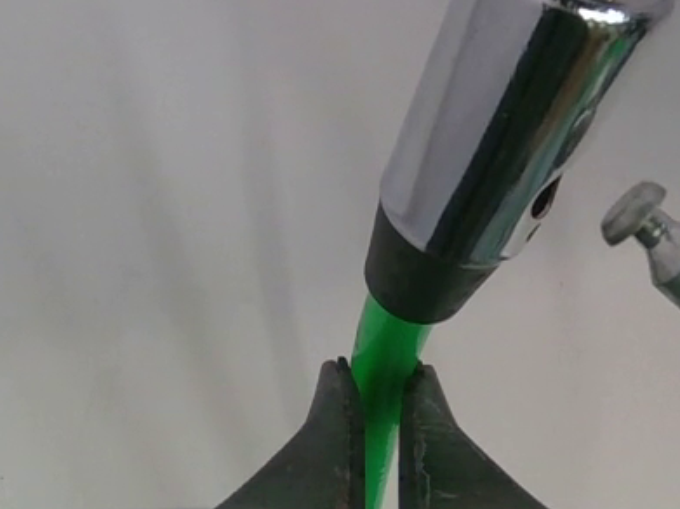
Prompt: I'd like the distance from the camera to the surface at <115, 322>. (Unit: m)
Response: 0.300m, roughly.

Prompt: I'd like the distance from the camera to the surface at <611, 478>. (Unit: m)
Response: 0.295m, roughly.

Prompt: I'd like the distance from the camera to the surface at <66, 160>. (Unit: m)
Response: 0.311m, roughly.

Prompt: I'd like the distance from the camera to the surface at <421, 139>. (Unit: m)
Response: 0.094m, roughly.

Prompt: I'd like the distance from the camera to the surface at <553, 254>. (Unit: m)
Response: 0.311m, roughly.

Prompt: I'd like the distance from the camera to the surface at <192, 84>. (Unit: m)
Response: 0.319m, roughly.

